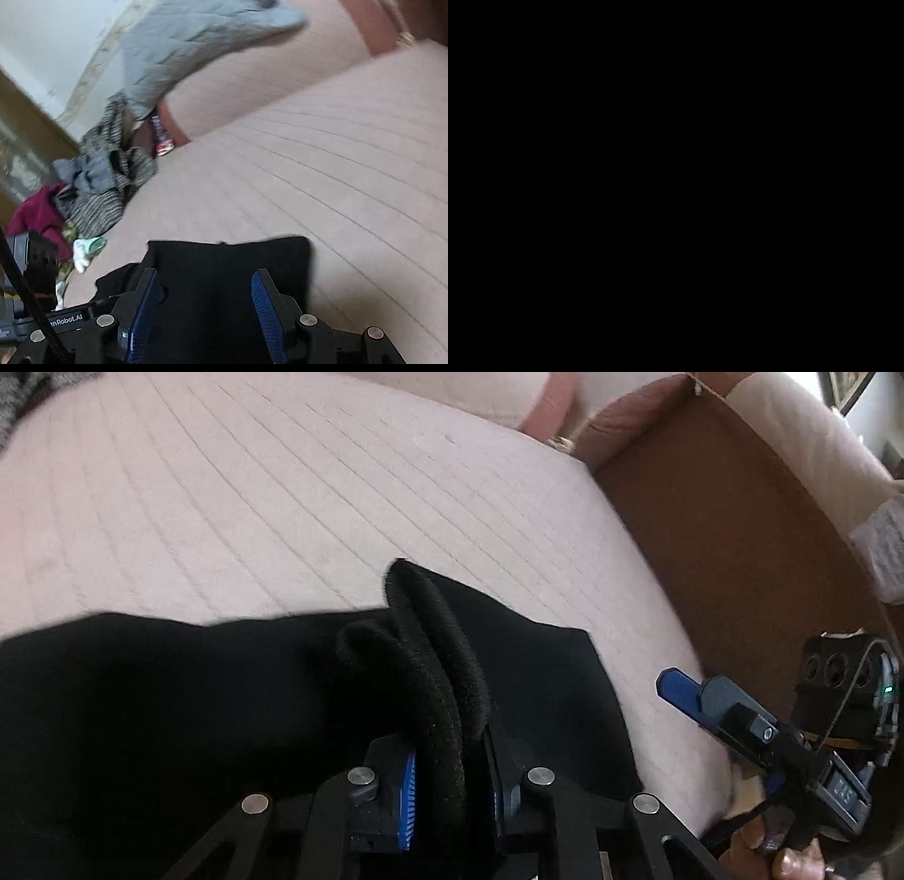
Relative to the camera, the pants at (x=230, y=288) sits at a depth of 24.9 cm.
Relative to the camera, the spot at pixel (x=197, y=206) sits at a depth of 46.1 cm.
Seen from the camera, the spot at pixel (x=280, y=91) lies at a depth of 57.7 cm.
